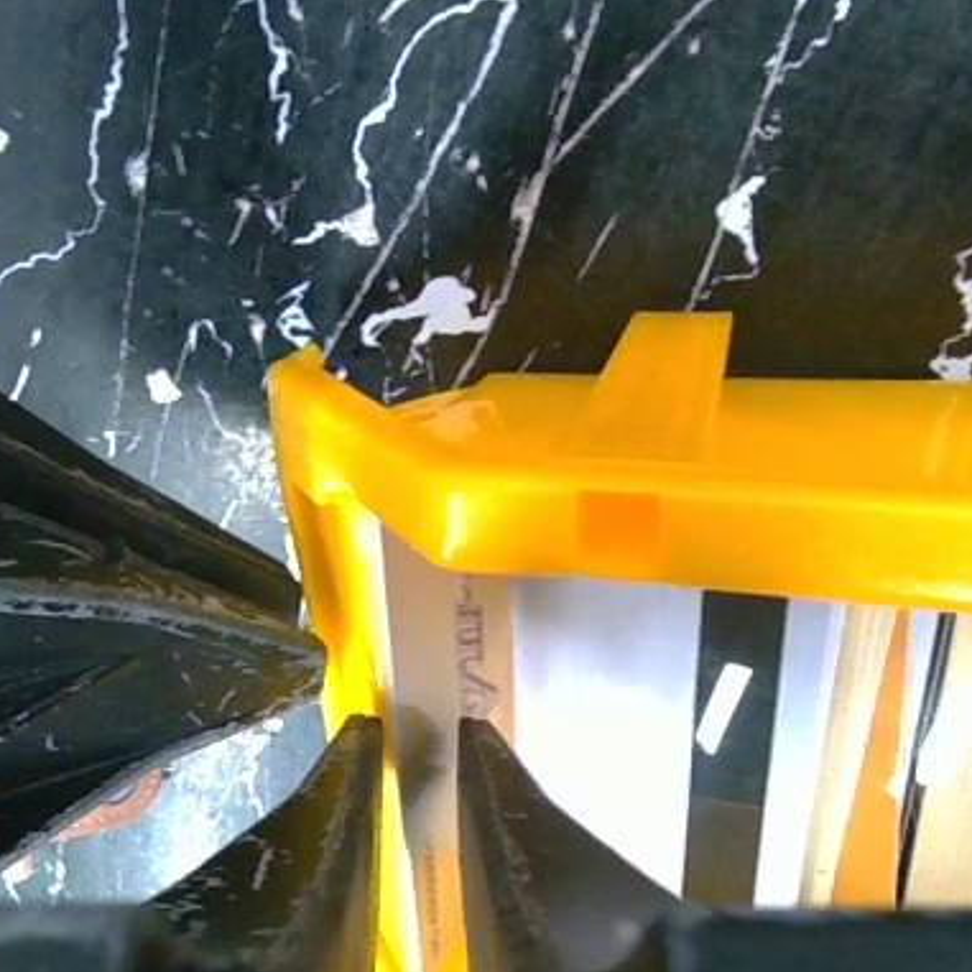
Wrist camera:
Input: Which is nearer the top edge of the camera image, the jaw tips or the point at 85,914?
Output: The jaw tips
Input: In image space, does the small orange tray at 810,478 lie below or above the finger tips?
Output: Above
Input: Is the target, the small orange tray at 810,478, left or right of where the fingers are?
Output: Right
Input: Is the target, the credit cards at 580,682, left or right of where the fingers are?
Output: Right
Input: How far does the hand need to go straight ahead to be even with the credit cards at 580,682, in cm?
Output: 1.4 cm
